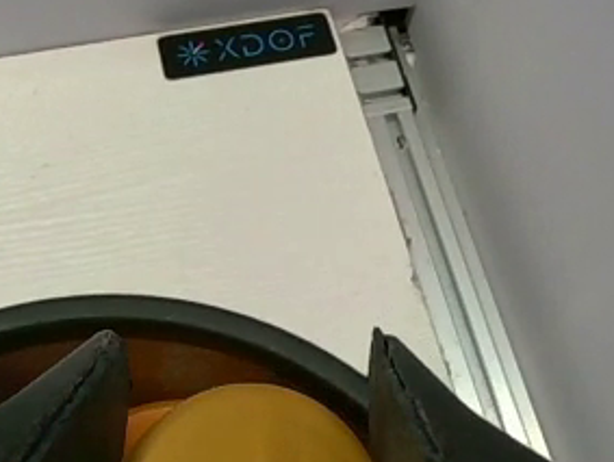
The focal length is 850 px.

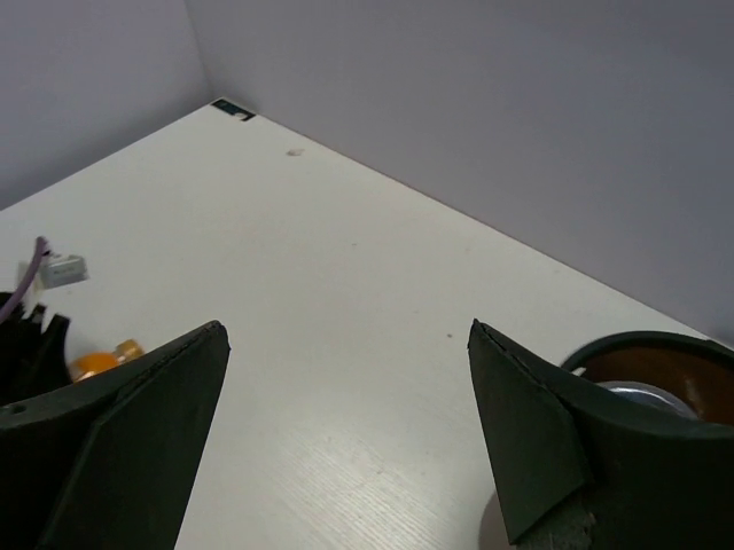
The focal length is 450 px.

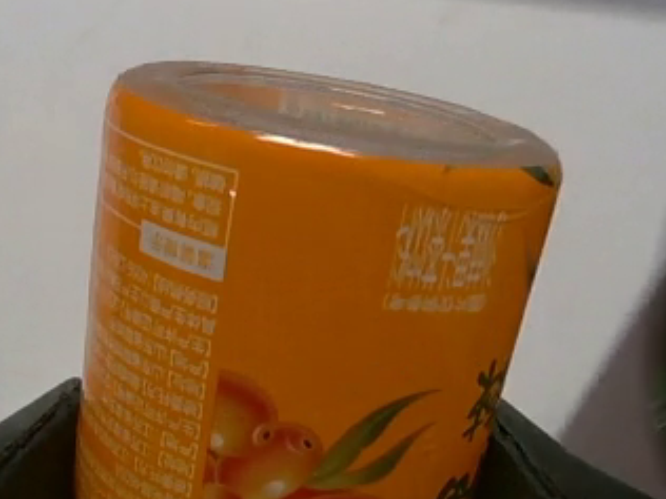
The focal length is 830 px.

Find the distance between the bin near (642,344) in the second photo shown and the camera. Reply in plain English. It's 31.2 centimeters away.
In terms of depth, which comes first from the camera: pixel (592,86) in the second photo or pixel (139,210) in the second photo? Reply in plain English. Pixel (592,86) in the second photo is closer.
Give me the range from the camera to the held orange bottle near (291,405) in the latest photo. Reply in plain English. Close to 9.4 centimeters.
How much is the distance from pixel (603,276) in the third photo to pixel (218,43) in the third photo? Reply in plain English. About 27.0 centimeters apart.
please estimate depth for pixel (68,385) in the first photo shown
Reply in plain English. About 11.5 centimeters from the camera.
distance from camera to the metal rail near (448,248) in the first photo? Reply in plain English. 52.1 centimeters or so.
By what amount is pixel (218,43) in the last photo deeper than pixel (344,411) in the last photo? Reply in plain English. I'd say 42.5 centimeters.
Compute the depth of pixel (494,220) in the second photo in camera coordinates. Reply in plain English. 70.9 centimeters, roughly.
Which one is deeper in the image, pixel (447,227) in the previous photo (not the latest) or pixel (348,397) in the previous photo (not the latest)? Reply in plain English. pixel (447,227) in the previous photo (not the latest)
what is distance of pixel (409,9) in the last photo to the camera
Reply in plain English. About 53.8 centimeters.
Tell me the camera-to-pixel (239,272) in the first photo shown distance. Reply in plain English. It's roughly 47.6 centimeters from the lens.
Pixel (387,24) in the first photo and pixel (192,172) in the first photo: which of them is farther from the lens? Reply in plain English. I'd go with pixel (387,24) in the first photo.
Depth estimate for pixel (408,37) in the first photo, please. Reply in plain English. Around 59.5 centimeters.
